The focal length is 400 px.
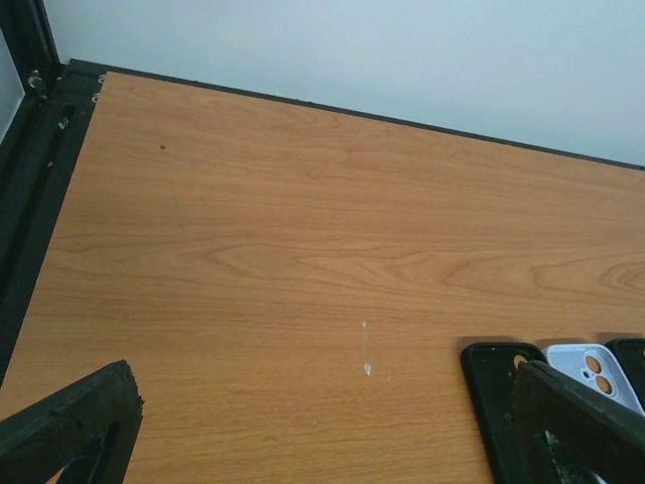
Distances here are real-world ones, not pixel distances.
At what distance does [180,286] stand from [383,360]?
15.6cm

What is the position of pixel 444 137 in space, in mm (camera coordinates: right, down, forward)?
(153, -128, 478)

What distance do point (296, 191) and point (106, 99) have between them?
0.193 m

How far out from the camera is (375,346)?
0.297 m

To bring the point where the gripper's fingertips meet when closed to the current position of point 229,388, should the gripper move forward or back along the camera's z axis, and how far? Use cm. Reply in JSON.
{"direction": "forward", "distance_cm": 15.5}

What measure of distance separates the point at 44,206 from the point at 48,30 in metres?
0.193

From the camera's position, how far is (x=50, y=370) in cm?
22.7

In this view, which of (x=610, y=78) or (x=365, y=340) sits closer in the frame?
(x=365, y=340)

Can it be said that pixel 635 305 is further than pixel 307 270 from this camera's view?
Yes

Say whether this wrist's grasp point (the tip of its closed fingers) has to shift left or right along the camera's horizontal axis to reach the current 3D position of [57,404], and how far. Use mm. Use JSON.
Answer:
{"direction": "left", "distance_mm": 49}

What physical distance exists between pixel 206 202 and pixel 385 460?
232 millimetres

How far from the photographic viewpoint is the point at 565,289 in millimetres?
391

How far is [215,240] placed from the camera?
12.11 inches

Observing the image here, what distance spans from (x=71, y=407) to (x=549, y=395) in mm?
93

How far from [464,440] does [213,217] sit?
0.822 ft

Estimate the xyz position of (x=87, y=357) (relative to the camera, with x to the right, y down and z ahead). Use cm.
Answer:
(-14.0, 6.9, 23.6)

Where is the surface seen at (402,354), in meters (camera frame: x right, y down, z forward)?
(0.063, 0.085, 0.300)

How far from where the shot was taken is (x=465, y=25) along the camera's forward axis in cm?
40.5

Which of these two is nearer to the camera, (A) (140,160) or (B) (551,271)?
(A) (140,160)

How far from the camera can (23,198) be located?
0.299m

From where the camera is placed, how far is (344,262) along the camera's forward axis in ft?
1.088

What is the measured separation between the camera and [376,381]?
0.281 metres

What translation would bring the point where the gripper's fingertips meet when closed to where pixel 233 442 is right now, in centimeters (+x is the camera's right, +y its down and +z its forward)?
(-5.3, 8.4, 13.9)

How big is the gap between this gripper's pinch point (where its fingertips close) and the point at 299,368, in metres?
0.184

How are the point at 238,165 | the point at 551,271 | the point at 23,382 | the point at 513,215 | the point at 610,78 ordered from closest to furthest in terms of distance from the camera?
the point at 23,382 < the point at 238,165 < the point at 551,271 < the point at 513,215 < the point at 610,78

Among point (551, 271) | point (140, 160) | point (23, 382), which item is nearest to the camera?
point (23, 382)

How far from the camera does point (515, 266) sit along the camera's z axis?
0.388 metres
